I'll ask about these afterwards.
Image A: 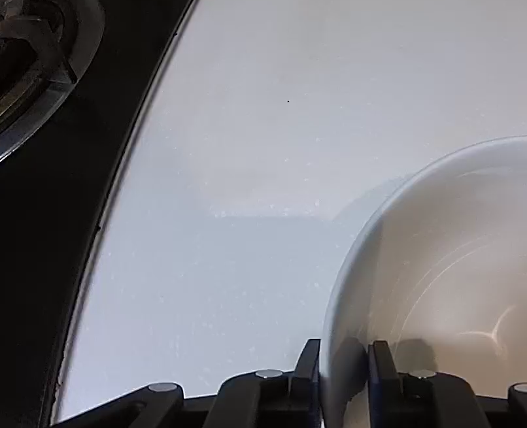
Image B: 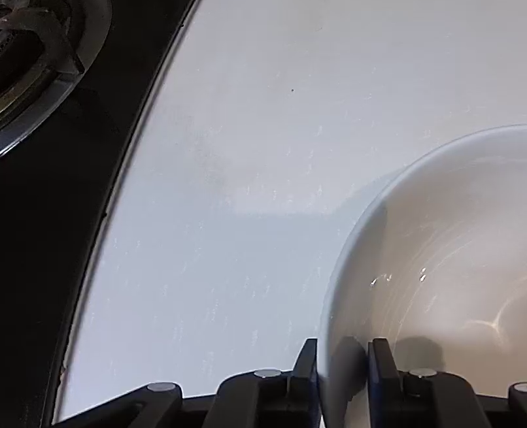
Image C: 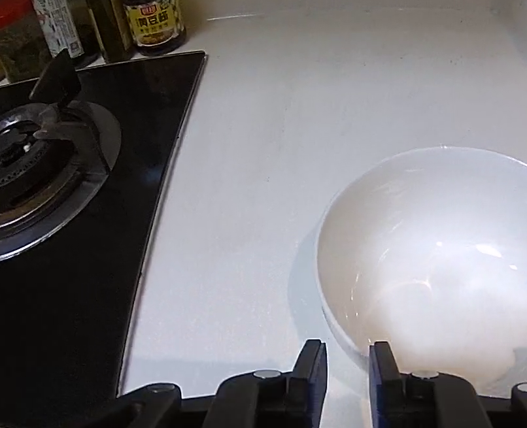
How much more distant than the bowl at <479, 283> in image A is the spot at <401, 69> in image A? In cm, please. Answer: 9.2cm
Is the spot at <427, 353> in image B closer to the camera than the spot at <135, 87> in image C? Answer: Yes
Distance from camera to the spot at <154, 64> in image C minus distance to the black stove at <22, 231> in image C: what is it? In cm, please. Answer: 14.6cm
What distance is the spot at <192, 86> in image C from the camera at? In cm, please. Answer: 46.9cm
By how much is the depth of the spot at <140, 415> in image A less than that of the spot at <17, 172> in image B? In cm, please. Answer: 18.3cm
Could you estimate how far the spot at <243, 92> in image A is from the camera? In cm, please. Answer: 27.0cm
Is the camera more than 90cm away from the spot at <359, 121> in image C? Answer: No
